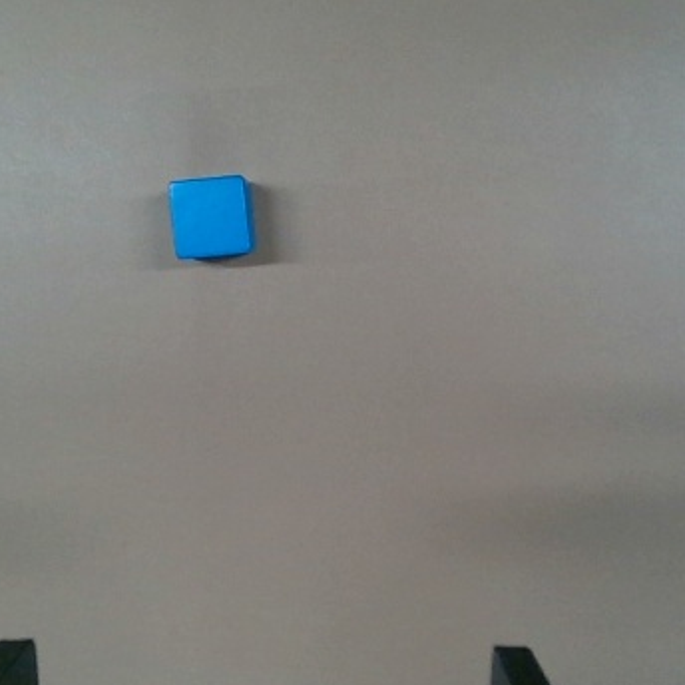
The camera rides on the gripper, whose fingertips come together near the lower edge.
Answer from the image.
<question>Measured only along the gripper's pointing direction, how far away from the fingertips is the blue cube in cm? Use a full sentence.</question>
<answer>Looking down the gripper's axis, the fingertips are behind the blue cube by 34.4 centimetres.</answer>
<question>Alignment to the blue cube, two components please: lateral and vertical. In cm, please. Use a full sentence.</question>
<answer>Getting the TCP in line with the blue cube takes 5.7 centimetres left and 12.6 centimetres up.</answer>
